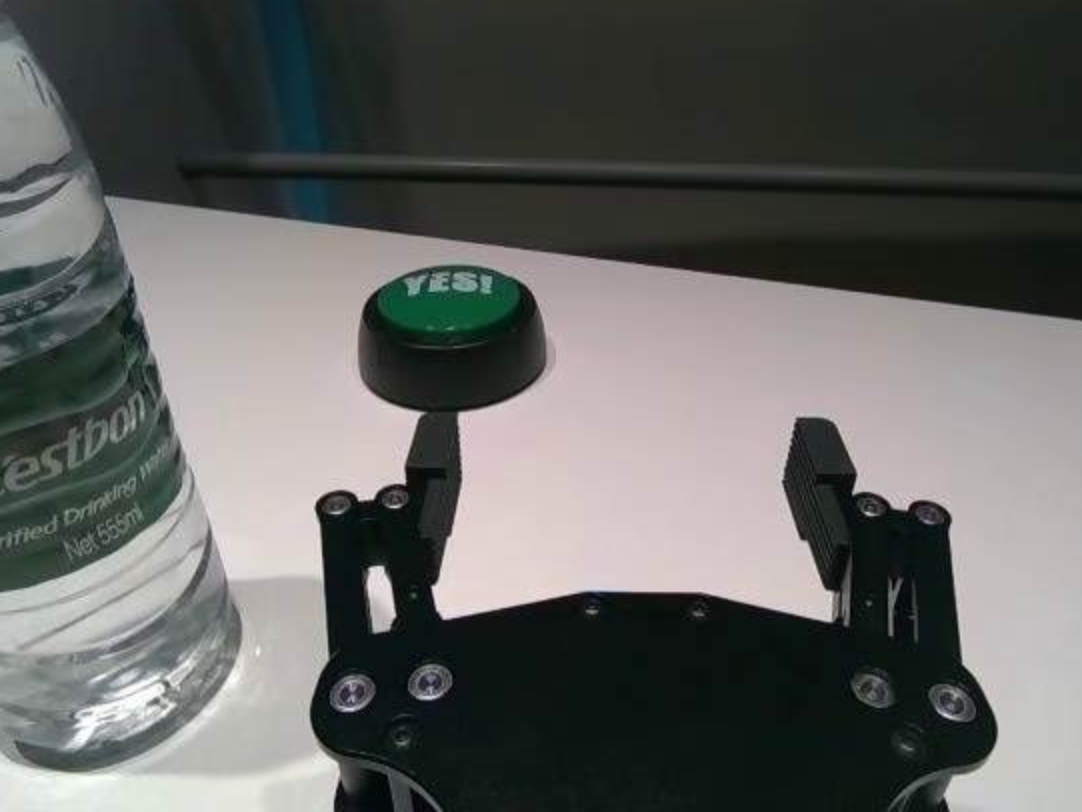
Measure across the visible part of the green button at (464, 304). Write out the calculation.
True size ≈ 6.1 cm
Endpoints: (379, 304), (517, 304)
Apparent size = 517 − 379 = 138 px
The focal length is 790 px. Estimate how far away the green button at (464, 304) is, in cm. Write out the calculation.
Depth = focal length × true size / apparent size = 790 × 6.1 / 138 = 34.9 cm
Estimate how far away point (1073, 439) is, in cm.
32.9
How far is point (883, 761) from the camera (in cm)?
9.9
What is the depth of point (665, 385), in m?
0.37
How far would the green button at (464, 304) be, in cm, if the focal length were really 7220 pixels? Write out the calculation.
Depth = focal length × true size / apparent size = 7220 × 6.1 / 138 = 319.1 cm
